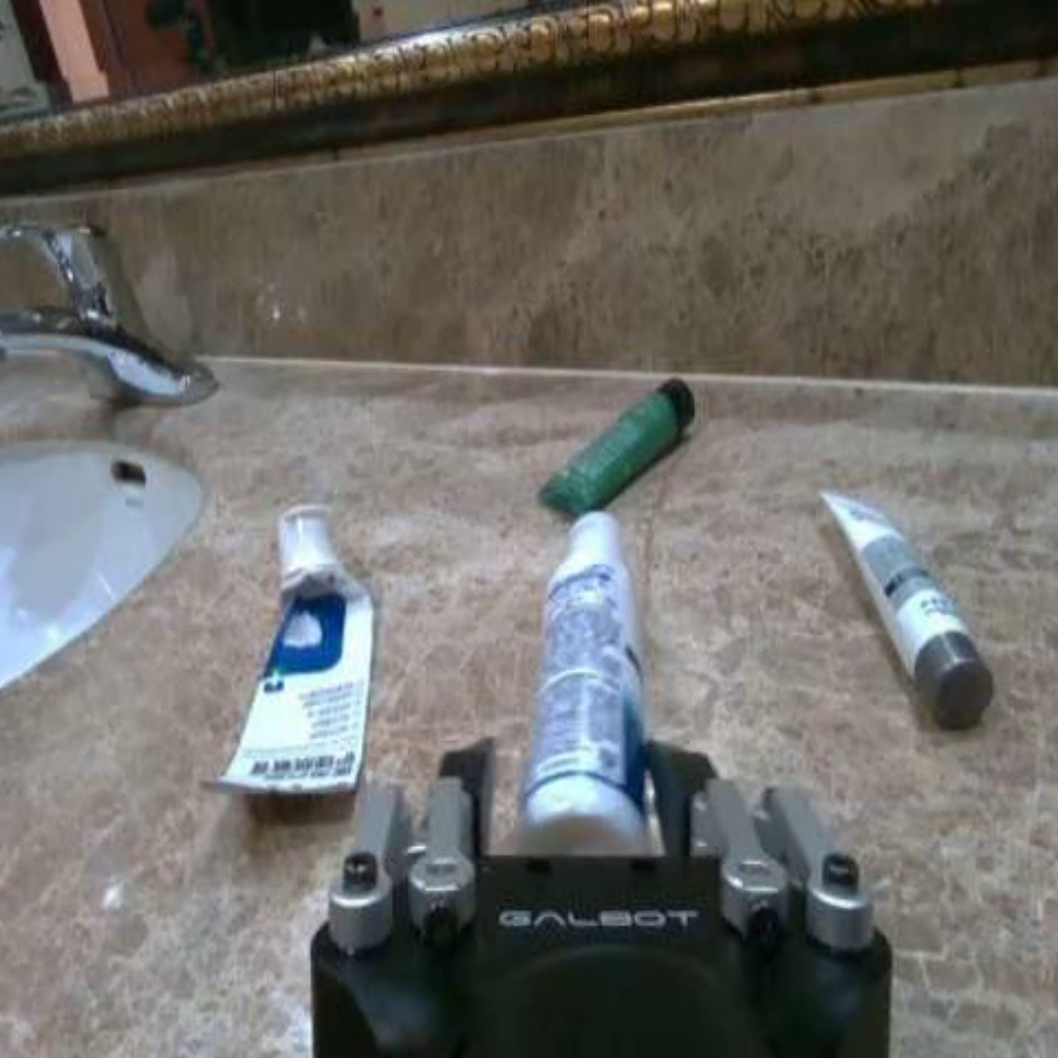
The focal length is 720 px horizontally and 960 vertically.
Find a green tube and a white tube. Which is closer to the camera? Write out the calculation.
Green tube: pixel (651, 428), depth ≈ 40.4 cm
White tube: pixel (944, 666), depth ≈ 23.8 cm
Compare the depths: 23.8 < 40.4
Closer: white tube
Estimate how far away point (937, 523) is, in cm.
32.6
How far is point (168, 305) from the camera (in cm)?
69.9
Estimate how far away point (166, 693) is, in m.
0.323
